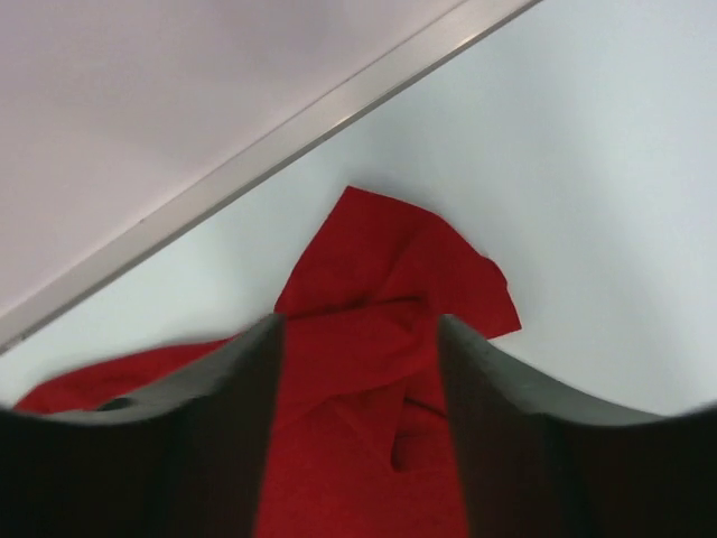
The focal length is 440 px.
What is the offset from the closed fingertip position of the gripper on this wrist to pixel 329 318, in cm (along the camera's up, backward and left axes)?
(-1.1, -11.7, 1.9)

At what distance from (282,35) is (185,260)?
0.166 metres

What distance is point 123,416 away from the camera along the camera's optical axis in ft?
0.196

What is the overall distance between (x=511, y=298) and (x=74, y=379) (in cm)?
32.5

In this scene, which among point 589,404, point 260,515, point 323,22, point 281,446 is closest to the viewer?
point 589,404

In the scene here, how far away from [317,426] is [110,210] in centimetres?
19.5

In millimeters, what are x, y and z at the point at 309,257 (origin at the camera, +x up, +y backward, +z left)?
(9, -270, 33)

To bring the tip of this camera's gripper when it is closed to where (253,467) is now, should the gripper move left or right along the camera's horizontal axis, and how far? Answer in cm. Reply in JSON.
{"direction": "left", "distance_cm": 2.3}

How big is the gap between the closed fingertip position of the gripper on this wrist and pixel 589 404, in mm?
85

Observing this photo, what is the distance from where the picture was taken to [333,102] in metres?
0.267

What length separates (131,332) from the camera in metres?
0.324

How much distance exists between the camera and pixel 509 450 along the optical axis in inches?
2.57

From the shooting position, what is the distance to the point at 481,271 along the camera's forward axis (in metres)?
0.242

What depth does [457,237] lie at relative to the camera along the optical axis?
0.800 feet

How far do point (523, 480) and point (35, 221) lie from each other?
0.308m

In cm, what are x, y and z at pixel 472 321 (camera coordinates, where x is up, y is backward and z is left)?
(-2.7, -24.5, -6.1)

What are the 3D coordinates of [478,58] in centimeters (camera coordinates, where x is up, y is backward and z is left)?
(12.0, -24.4, -6.5)

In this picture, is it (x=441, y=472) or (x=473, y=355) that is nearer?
(x=473, y=355)

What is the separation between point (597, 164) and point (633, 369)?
0.110 m

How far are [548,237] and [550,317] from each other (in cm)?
4.4

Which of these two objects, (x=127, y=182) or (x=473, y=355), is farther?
(x=127, y=182)

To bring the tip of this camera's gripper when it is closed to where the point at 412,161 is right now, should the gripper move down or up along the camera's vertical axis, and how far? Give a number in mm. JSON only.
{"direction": "up", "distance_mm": 82}

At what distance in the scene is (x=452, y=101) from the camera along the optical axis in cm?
25.0

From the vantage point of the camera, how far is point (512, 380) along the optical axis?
0.287 ft

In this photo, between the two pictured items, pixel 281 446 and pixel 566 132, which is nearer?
pixel 566 132

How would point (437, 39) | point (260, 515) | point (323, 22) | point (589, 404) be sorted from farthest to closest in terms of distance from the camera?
point (437, 39) > point (323, 22) > point (260, 515) > point (589, 404)

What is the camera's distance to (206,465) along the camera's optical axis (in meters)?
0.067
